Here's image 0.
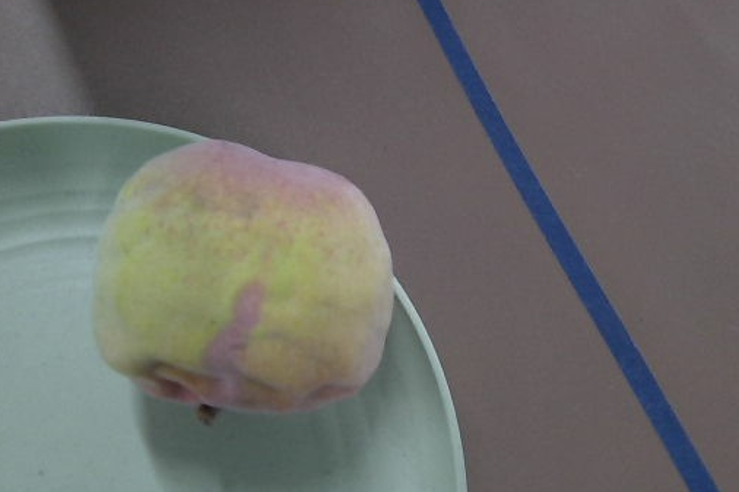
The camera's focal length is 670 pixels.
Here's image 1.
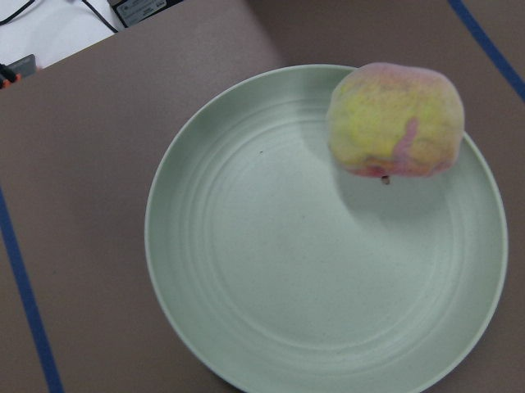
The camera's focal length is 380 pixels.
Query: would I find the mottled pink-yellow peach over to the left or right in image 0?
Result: left
